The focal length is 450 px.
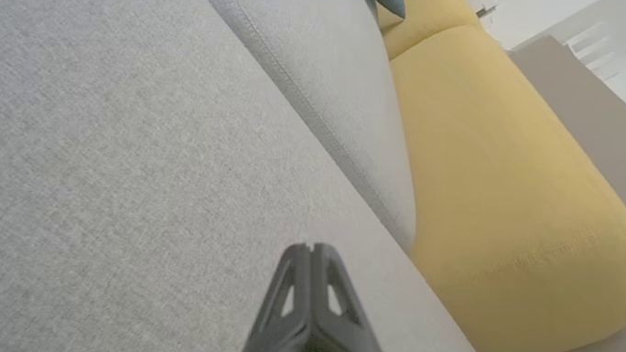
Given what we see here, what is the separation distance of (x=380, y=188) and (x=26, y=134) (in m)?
0.605

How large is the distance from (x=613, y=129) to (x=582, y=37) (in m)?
0.741

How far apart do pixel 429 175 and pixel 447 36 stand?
2.471 ft

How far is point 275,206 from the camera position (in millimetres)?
304

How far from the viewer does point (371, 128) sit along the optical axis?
2.519 ft

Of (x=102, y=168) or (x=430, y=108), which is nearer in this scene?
(x=102, y=168)

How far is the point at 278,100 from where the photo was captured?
1.426 ft

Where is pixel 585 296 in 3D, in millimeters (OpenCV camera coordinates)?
(469, 208, 750)

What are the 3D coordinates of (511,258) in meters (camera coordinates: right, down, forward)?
(0.335, 0.140, 0.748)

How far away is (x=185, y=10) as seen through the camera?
13.83 inches

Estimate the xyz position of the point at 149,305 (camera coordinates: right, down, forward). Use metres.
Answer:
(-0.069, 0.055, 0.184)

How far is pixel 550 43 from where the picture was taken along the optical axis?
1.782 metres

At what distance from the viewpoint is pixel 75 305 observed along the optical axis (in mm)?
159

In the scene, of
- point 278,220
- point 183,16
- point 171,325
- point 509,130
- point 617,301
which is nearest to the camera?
point 171,325

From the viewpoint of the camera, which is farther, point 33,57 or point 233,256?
point 233,256

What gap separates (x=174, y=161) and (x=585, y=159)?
0.882m

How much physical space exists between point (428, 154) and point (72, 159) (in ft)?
3.196

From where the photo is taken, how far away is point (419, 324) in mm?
439

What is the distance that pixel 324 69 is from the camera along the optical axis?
693 mm

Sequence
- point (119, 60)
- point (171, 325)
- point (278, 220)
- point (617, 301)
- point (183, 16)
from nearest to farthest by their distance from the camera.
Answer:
point (171, 325), point (119, 60), point (278, 220), point (183, 16), point (617, 301)

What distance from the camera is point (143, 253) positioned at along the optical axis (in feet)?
0.636

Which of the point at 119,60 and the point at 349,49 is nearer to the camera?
the point at 119,60

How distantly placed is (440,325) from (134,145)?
417mm
